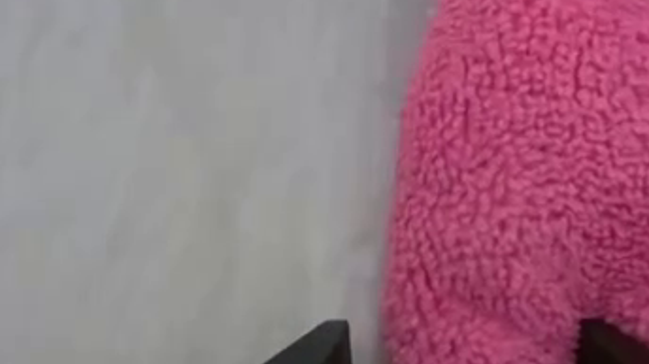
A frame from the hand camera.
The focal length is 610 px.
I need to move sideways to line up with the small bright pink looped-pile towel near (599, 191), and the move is 2 centimetres to the right.
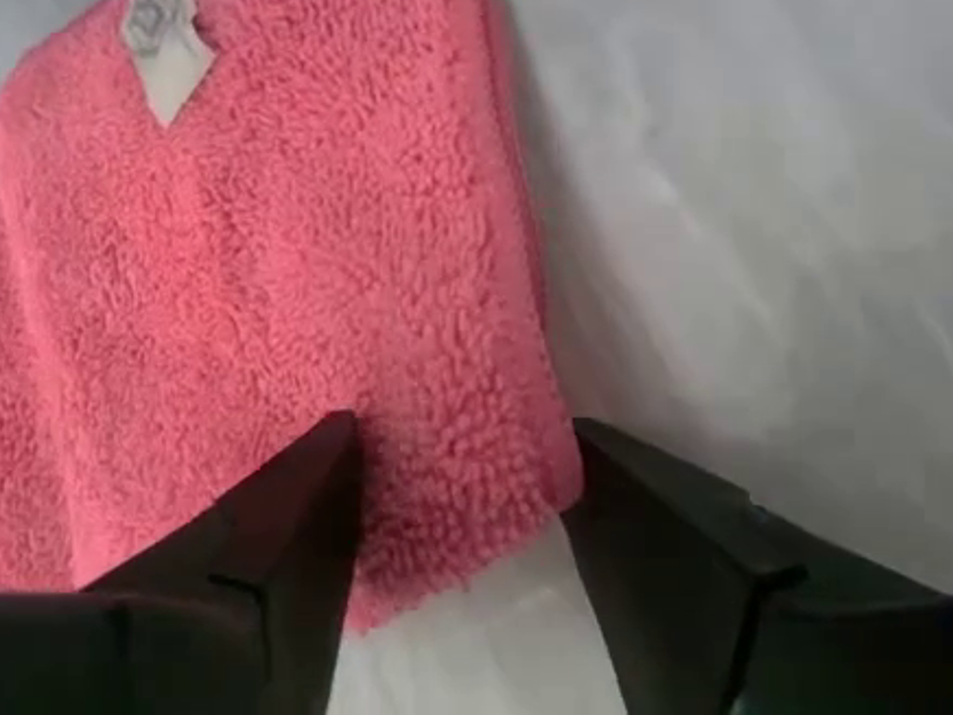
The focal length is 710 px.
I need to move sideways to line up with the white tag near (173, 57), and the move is 6 centimetres to the left.
